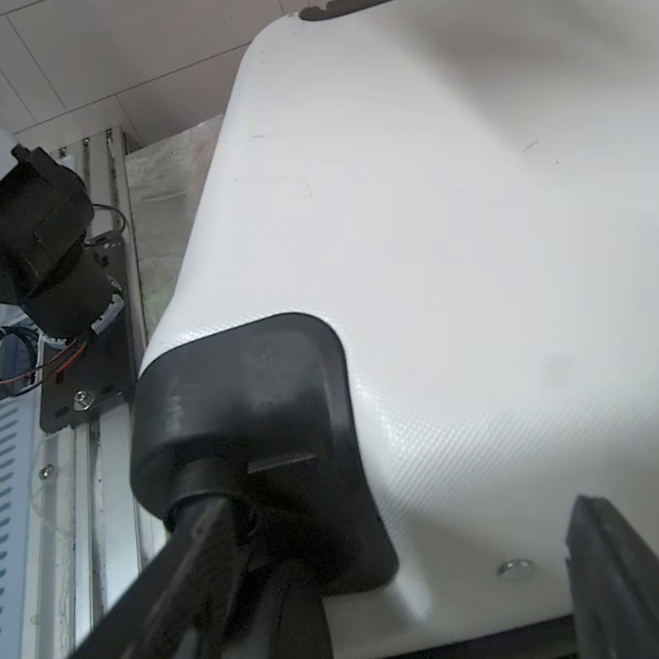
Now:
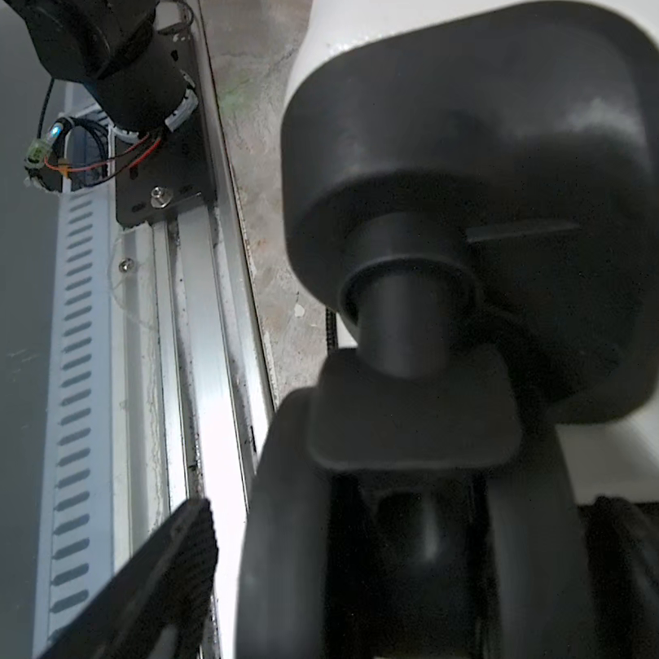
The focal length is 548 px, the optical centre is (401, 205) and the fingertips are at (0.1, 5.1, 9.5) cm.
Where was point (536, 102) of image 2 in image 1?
[278, 384]
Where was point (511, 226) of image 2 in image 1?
[278, 459]
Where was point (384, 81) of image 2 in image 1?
[192, 371]
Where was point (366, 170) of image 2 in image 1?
[177, 435]
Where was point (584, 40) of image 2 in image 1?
[304, 342]
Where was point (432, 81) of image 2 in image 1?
[220, 371]
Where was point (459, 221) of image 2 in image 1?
[244, 458]
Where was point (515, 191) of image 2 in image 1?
[268, 441]
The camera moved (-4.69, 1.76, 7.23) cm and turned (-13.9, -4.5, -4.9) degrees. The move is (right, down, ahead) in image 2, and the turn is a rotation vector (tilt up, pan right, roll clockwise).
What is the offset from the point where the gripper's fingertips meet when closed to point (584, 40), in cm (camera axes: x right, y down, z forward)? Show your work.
Match in image 1: (304, 342)
Lens distortion: small
Corrected for the turn = (304, 342) rotated by (13.9, 4.5, 4.9) degrees = (345, 199)
Disparity in x = 345 − 584 = -239 px
Pixels from centre = 345 − 401 = -56 px
Depth = (focal length × move right − pixels from centre × move ahead) / disparity = (548 × (-4.69) − (-56) × 7.23) / (-239) = (-2570.12 − (-404.88)) / (-239) = -2165.24 / (-239) = 9.1 cm
Right of the camera = (x − centre x) × depth / focal length = (584 − 401) × 9.1 / 548 = 3.0 cm
Down from the camera = (y − centre y) × depth / focal length = (40 − 205) × 9.1 / 548 = -2.7 cm
Offset = (right, down, depth) − fingertips = (3.0, -2.7, 9.1) − (0.1, 5.1, 9.5) = (2.9, -7.8, -0.4) cm
Between the fingers? no
